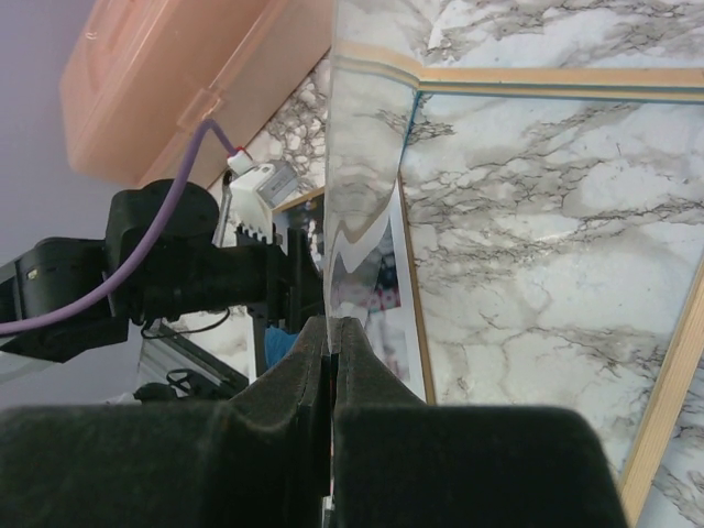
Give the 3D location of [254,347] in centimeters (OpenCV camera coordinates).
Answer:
(-14.9, 12.0, 64.1)

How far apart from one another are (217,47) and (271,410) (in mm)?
554

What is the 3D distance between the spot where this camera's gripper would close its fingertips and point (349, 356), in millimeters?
49

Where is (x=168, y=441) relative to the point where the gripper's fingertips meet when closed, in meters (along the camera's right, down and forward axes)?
(-0.008, -0.007, -0.117)

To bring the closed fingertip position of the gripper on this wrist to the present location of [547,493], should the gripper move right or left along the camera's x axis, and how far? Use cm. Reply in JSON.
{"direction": "right", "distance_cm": 1.9}

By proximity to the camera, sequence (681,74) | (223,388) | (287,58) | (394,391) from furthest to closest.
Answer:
(223,388), (287,58), (681,74), (394,391)

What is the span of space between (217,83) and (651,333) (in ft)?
1.796

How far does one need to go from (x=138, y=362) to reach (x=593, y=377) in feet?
2.769

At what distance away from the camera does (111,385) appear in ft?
2.800

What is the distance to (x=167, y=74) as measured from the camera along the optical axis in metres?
0.528

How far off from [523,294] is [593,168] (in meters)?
0.126

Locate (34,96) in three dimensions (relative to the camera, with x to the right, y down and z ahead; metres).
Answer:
(-0.502, -0.267, 0.669)

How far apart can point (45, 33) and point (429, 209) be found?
2.185 feet

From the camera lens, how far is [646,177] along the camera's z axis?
0.348 metres

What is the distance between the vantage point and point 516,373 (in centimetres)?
40.1

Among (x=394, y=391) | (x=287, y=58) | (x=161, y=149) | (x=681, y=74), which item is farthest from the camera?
(x=161, y=149)

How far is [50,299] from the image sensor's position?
305 mm

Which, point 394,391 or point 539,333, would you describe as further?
point 539,333

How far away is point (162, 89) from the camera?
1.788ft

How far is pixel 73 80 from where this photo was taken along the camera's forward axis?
2.082ft

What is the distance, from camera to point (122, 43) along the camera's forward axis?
537 millimetres

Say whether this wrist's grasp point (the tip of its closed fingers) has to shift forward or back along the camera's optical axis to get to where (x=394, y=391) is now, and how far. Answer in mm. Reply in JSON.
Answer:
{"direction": "back", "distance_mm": 68}

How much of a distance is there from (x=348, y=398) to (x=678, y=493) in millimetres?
373

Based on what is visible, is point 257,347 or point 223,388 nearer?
point 257,347

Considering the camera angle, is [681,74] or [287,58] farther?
[287,58]

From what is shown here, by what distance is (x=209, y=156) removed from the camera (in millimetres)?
677

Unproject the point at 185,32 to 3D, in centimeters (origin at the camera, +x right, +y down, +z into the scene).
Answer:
(-19.5, -26.9, 49.1)
